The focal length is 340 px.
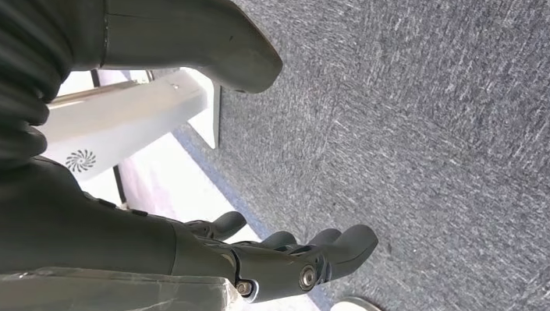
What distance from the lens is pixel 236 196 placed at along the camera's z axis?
130.1 centimetres

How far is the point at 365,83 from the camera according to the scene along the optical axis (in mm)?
659

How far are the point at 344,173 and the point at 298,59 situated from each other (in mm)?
289

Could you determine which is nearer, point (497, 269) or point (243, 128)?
point (497, 269)

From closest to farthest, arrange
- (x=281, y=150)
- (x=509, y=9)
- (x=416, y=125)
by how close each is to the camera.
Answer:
1. (x=509, y=9)
2. (x=416, y=125)
3. (x=281, y=150)

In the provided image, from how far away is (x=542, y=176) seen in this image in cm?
47.9

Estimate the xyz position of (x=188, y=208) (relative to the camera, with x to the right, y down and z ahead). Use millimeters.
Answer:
(-473, 291, 1846)

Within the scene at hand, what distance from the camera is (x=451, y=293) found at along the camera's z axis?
2.226 feet

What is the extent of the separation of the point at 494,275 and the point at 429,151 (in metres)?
0.25

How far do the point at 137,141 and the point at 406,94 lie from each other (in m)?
0.82

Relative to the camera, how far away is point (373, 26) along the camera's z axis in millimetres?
603

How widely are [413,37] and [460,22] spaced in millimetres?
79

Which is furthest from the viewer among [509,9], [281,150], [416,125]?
[281,150]

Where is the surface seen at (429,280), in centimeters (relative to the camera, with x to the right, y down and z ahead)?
(33.0, 26.8, 71.1)

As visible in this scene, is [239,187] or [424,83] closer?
[424,83]

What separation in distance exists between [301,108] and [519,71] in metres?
0.47

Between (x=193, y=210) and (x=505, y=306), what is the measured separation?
1.47 m

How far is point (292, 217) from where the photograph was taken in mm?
1038

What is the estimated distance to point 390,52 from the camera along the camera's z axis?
1.950ft

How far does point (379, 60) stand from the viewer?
2.024ft

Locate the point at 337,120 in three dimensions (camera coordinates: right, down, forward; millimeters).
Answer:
(141, -79, 754)

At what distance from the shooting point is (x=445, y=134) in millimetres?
570

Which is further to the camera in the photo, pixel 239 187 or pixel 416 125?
pixel 239 187
